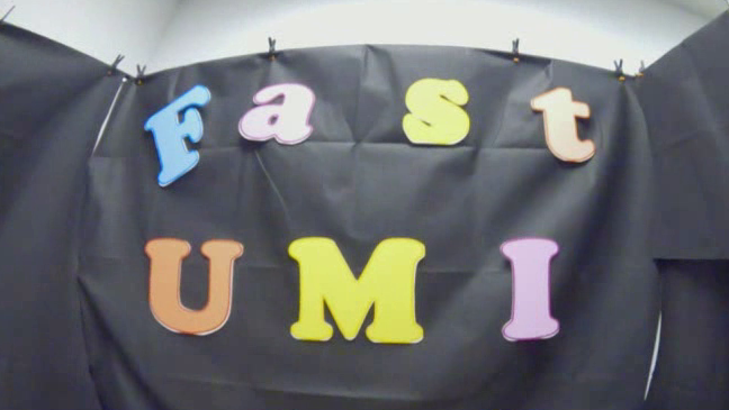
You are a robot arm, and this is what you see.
Q: Find the distance between the spot at pixel x=578, y=340 and the camera.
A: approx. 30.7 inches
Q: What's the camera's distance to the spot at pixel x=287, y=73?
A: approx. 43.8 inches
Q: camera to the spot at pixel x=617, y=381 distance pls
A: approx. 27.4 inches
Q: In this picture, how far from the camera is the spot at pixel x=226, y=213?
A: approx. 38.5 inches
Q: Straight-line distance, the spot at pixel x=266, y=354 to the spot at pixel x=388, y=258?
A: approx. 17.3 inches
